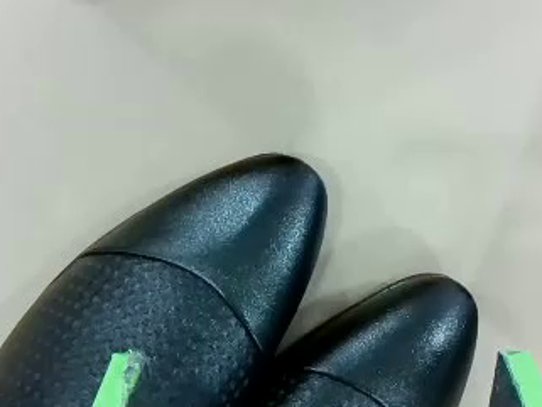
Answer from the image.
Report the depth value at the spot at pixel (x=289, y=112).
It's 27.6 centimeters away.
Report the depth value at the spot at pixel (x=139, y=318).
It's 21.0 centimeters away.
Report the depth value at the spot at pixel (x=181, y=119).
It's 27.0 centimeters away.
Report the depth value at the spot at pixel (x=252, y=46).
It's 27.8 centimeters away.
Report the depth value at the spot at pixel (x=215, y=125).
It's 27.1 centimeters away.
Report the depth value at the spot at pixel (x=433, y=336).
It's 23.0 centimeters away.
